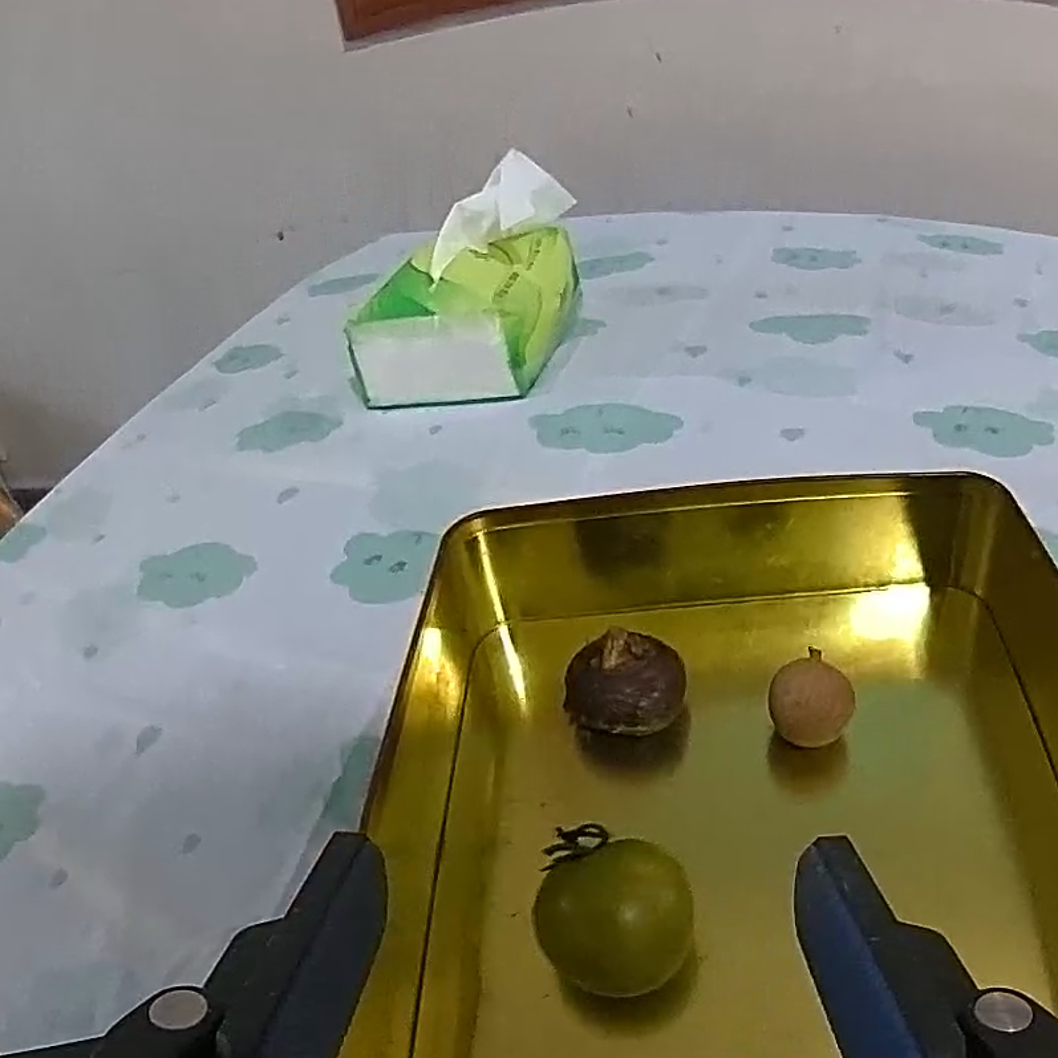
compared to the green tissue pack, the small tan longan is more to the right in this shot.
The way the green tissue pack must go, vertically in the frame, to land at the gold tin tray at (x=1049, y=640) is down.
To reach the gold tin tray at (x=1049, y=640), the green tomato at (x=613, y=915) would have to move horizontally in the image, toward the right.
